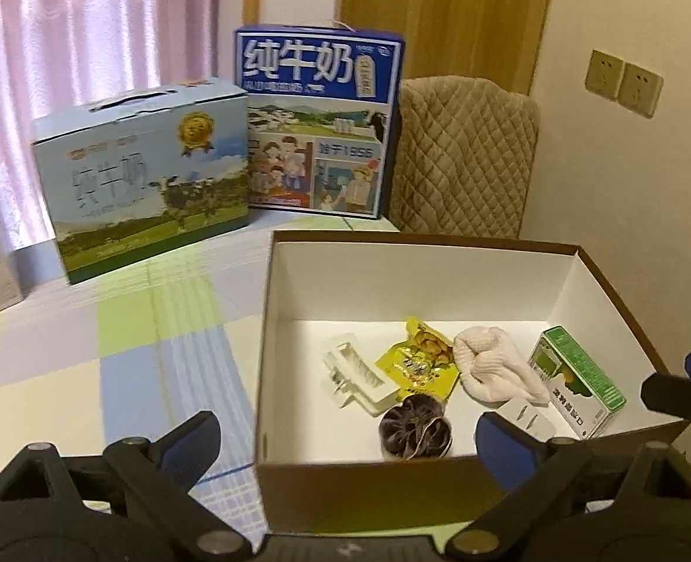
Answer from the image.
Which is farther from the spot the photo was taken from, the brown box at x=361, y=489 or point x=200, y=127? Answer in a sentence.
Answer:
Of the brown box at x=361, y=489 and point x=200, y=127, the one farther from the camera is point x=200, y=127.
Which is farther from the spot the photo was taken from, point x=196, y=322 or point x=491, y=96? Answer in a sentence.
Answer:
Of point x=196, y=322 and point x=491, y=96, the one farther from the camera is point x=491, y=96.
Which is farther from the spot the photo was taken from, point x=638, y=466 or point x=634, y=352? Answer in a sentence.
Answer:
Of point x=638, y=466 and point x=634, y=352, the one farther from the camera is point x=634, y=352.
